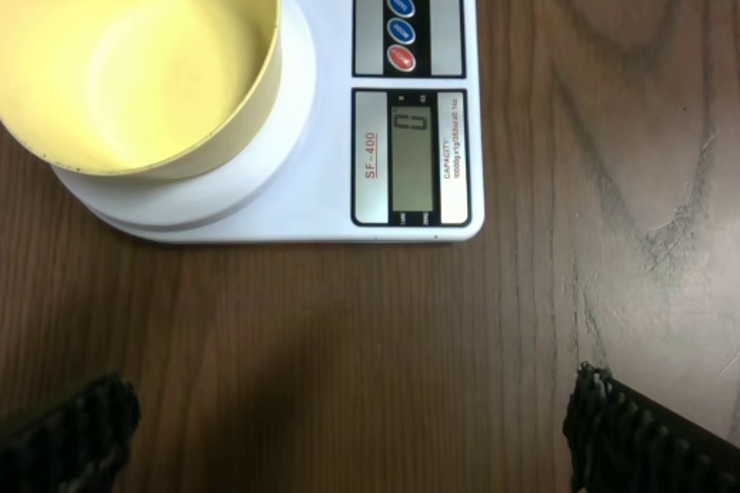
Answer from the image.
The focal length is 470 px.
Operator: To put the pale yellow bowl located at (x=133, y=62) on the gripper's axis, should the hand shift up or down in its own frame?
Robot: up
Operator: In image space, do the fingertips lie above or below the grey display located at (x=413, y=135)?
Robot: below
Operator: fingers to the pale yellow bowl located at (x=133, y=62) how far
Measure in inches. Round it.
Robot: 8 inches
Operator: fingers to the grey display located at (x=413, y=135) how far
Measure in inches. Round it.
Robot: 6 inches
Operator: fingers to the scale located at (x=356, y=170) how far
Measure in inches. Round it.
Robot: 5 inches
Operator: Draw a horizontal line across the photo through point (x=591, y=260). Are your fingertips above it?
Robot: no
